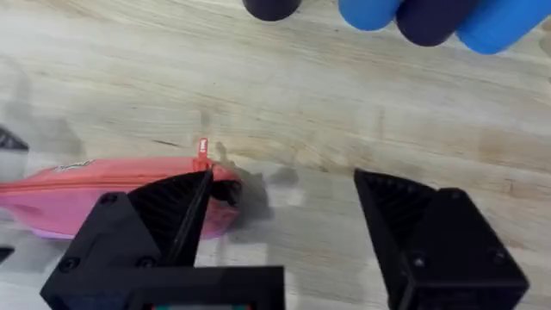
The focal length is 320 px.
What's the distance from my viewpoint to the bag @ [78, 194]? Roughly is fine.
~28 cm

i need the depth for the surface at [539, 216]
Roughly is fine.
~36 cm

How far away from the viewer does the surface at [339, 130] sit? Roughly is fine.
~37 cm

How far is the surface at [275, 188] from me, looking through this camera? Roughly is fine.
~36 cm

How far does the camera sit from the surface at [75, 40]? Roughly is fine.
~39 cm

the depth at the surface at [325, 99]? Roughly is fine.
~38 cm

